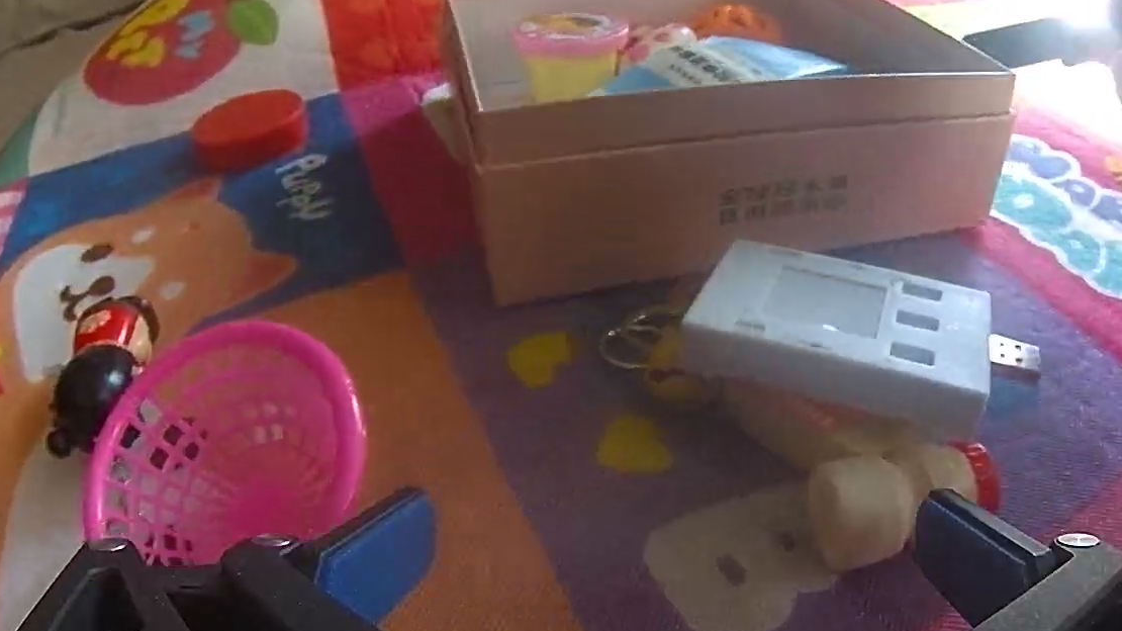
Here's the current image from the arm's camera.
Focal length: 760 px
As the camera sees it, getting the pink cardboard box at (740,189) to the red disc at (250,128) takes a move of 23.1 cm left, 5.0 cm up and 7.8 cm forward.
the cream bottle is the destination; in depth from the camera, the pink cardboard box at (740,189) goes closer
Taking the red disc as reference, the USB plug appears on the right side in the photo.
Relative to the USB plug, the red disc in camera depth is farther.
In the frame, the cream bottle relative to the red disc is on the right.
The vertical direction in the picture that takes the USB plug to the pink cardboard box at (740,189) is up.
